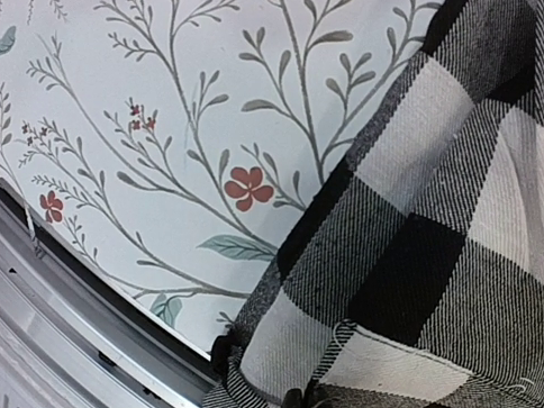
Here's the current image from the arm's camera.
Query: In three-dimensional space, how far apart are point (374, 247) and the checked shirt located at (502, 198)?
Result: 3.7 cm
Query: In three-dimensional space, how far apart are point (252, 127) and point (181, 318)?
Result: 7.8 cm
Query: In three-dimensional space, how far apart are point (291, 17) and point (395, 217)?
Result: 7.6 cm
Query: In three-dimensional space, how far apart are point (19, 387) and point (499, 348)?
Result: 23.7 cm
